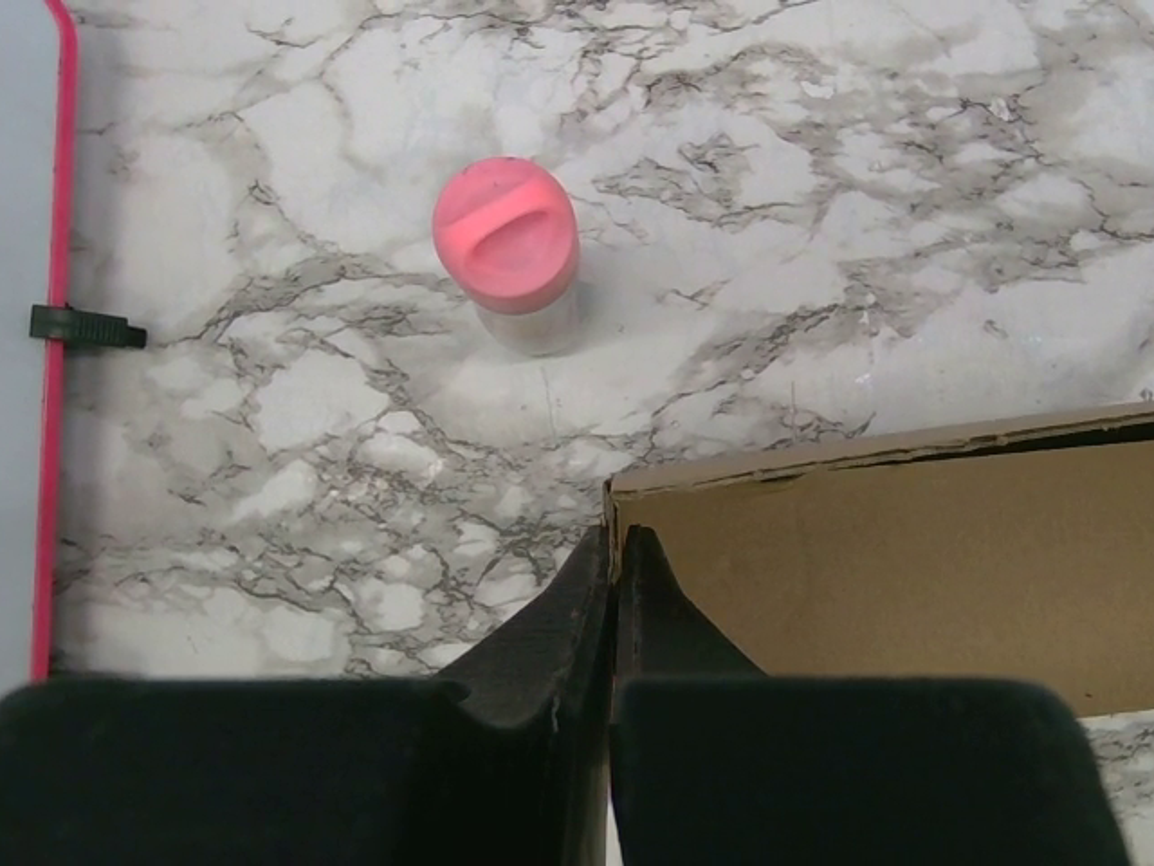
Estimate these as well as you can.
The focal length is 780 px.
**Question:** Moving the box located at x=1151, y=554 horizontally to reach the pink cap located at x=503, y=215: right or left?
**Answer:** Left

**Question:** With respect to the image's vertical axis, is the box located at x=1151, y=554 displaced down or up from the pink cap located at x=503, y=215?
**Answer:** Down

**Question:** Does the pink cap located at x=503, y=215 have a width below 3 inches? Return a boolean.
**Answer:** True

